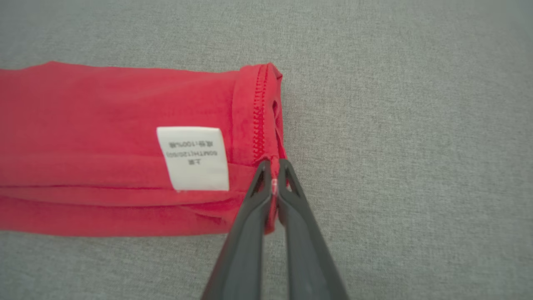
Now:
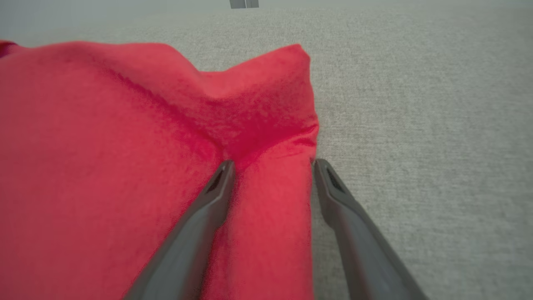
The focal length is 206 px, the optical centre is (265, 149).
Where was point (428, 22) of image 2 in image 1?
[302, 13]
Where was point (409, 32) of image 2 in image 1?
[274, 26]
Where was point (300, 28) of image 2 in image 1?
[177, 13]
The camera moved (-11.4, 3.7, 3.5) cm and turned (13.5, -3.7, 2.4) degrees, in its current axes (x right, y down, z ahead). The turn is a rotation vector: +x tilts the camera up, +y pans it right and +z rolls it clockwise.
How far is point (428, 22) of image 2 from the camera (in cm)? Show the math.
Same point in image 1: (302, 13)
Lens distortion: too large to triangulate
Depth by eye ≈ 19.5 cm
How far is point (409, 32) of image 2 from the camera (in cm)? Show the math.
Same point in image 1: (274, 26)
Lens distortion: small
Corrected for the turn = (274, 26) rotated by (-13.5, 3.7, -2.4) degrees = (282, 84)
Parallax in x = 282 - 409 = -127 px
Pixels from centre = 282 - 265 = 17 px
Depth = (focal length × move right - pixels from centre × move ahead) / parallax = (206 × (-11.4) - 17 × 3.5) / (-127) = (-2348.4 - 59.5) / (-127) = -2407.9 / (-127) = 19.0 cm
